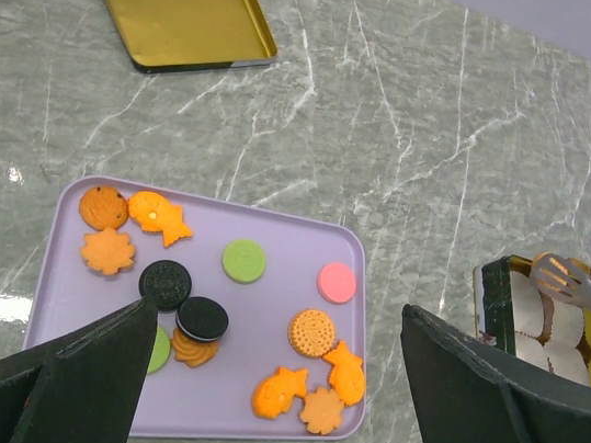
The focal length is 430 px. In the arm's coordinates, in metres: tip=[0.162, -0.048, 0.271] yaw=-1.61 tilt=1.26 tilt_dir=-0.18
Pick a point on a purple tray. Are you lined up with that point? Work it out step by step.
Purple tray: at (202, 402)
Going straight down, the gripper lands at: (168, 372)
Error right in the picture ≈ 0.032 m
Error up in the picture ≈ -0.025 m
Picture right, in the arm's axes = (cos(yaw), sin(yaw)) = (cos(-1.61), sin(-1.61)) = (-0.039, -0.999)
Picture up, in the arm's axes = (-sin(yaw), cos(yaw)) = (0.999, -0.039)
Move = error right × picture right + error up × picture up = 0.032 × (-0.039, -0.999) + (-0.025) × (0.999, -0.039) = (-0.026, -0.031) m
Target = tip + move = (0.162, -0.048) + (-0.026, -0.031) = (0.136, -0.079) m
Distance to move = √((-0.026)² + (-0.031)²) = 0.040 m
Lined up (within 0.02 m)? 0.040 ≥ 0.02, so no
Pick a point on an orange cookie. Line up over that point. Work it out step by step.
Orange cookie: at (102, 205)
Going straight down, the gripper lands at: (168, 372)
Error right in the picture ≈ -0.076 m
Error up in the picture ≈ 0.142 m
Picture right, in the arm's axes = (cos(yaw), sin(yaw)) = (cos(-1.61), sin(-1.61)) = (-0.039, -0.999)
Picture up, in the arm's axes = (-sin(yaw), cos(yaw)) = (0.999, -0.039)
Move = error right × picture right + error up × picture up = -0.076 × (-0.039, -0.999) + 0.142 × (0.999, -0.039) = (0.145, 0.070) m
Target = tip + move = (0.162, -0.048) + (0.145, 0.070) = (0.307, 0.022) m
Distance to move = √(0.145² + 0.070²) = 0.161 m
Lined up before the move (within 0.02 m)? 0.161 ≥ 0.02, so no
